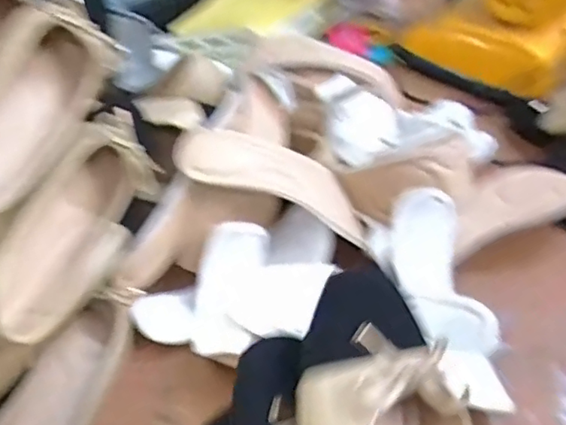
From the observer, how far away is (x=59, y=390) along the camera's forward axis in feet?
1.527

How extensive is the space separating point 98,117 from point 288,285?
23.4 centimetres

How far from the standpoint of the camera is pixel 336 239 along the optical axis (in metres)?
0.554

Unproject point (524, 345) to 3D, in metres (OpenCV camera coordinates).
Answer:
(0.216, 0.120, 0.537)

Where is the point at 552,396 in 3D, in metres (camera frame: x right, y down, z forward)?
(0.231, 0.159, 0.516)

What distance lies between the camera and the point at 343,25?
2.914 ft

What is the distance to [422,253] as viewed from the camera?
0.556m

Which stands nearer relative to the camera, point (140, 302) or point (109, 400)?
point (109, 400)

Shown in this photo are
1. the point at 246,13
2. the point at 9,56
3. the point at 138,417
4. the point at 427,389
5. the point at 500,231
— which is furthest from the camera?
the point at 246,13

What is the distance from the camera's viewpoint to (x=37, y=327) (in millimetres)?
392

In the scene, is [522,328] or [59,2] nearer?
[59,2]

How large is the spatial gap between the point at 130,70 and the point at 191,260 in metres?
0.234

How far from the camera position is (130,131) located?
0.477m

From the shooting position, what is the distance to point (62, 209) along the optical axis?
442 millimetres

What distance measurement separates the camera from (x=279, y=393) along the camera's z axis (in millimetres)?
300

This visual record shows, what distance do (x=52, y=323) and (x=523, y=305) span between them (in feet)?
1.354

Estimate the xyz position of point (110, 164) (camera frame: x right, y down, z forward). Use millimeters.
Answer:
(-143, -40, 477)

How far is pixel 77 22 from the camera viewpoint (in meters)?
0.443

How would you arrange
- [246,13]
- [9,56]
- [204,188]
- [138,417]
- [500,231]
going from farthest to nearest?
[246,13]
[500,231]
[204,188]
[138,417]
[9,56]

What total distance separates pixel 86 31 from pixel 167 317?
25.2 cm

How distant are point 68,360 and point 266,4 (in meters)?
0.603

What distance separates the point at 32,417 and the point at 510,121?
64.6cm
